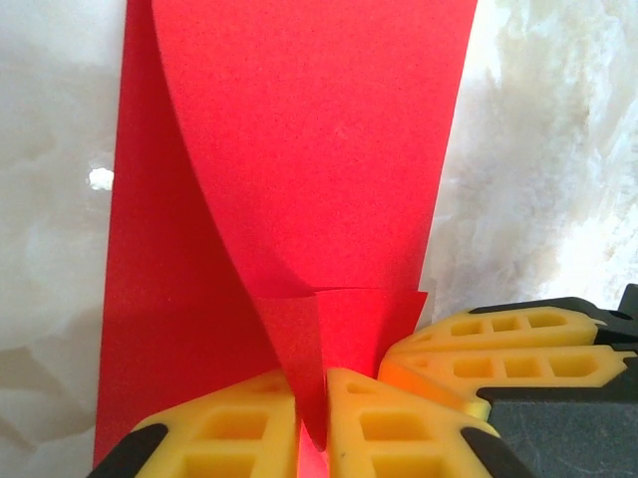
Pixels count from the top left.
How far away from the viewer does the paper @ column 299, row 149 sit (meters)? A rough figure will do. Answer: About 0.10 m
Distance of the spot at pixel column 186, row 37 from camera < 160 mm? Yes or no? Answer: Yes
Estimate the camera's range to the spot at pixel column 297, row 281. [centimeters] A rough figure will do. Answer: About 10 cm
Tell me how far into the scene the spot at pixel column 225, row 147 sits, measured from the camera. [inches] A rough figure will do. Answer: About 3 in
